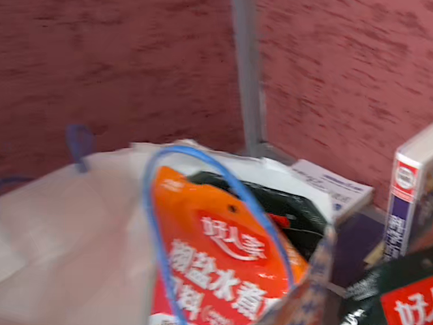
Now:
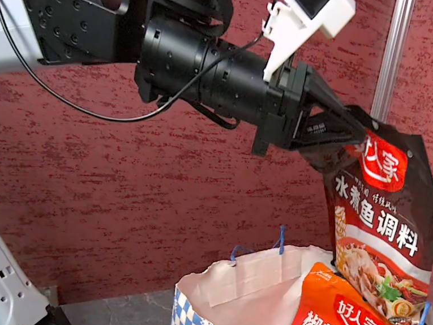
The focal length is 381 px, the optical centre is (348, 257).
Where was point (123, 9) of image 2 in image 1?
out of view
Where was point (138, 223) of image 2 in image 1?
out of view
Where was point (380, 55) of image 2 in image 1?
out of view
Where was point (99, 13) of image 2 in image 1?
out of view
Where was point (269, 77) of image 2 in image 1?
out of view
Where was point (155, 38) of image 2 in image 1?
out of view
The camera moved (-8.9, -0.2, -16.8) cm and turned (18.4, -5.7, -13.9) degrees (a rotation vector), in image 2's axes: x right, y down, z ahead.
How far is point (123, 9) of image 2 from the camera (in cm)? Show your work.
Match in image 1: out of view, so can't triangulate
Depth ≈ 30.5 cm
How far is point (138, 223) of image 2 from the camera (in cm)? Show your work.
Match in image 1: out of view, so can't triangulate
Depth ≈ 79.6 cm
